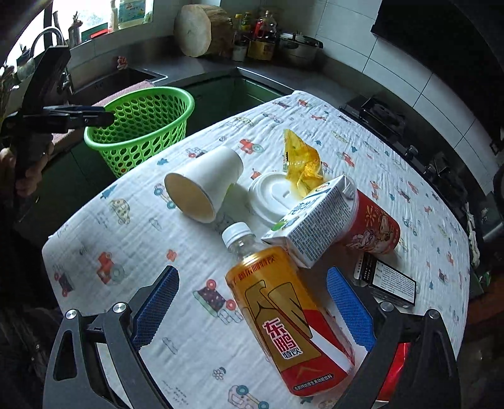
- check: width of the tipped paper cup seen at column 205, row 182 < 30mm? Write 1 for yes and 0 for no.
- 0
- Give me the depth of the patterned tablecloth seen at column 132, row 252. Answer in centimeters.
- I'd estimate 19.9cm.
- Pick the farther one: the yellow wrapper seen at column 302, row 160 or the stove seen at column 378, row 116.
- The stove, it's more distant.
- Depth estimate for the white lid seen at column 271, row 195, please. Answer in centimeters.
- Somewhere near 25.6cm.
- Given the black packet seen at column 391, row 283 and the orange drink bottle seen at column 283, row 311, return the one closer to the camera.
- Looks like the orange drink bottle.
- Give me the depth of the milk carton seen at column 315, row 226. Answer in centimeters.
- I'd estimate 17.2cm.
